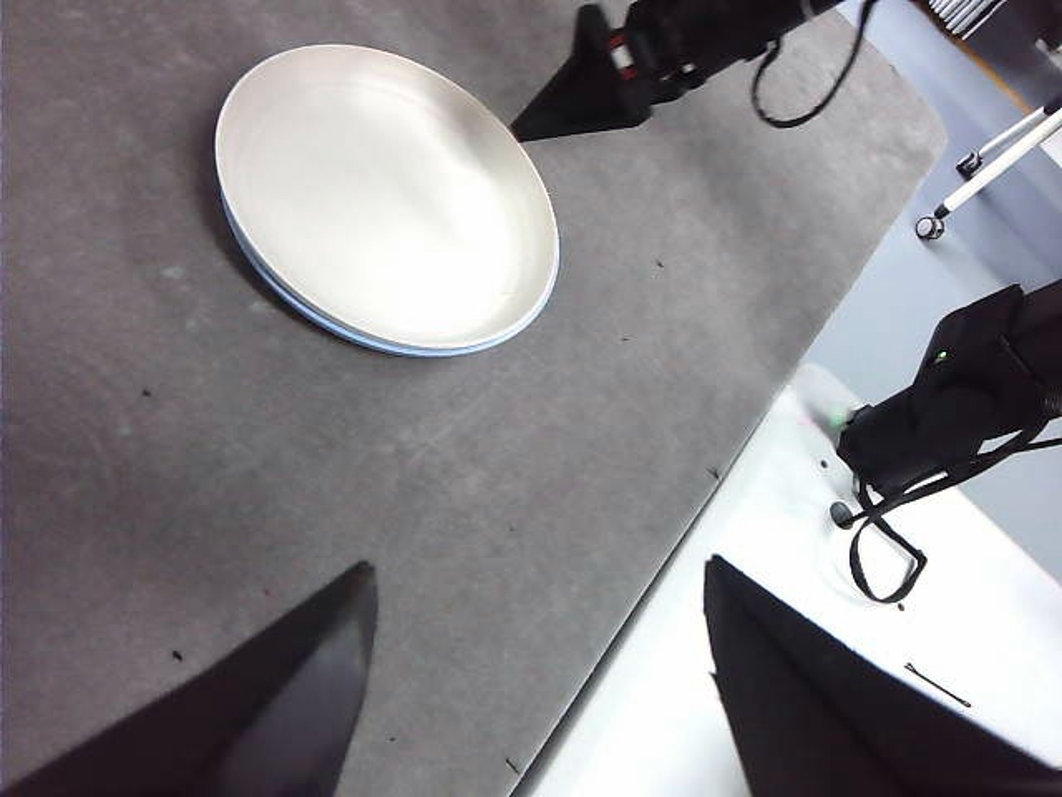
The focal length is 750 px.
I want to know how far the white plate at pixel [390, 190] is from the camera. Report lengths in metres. 0.466
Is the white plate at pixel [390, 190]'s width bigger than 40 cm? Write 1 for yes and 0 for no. 0
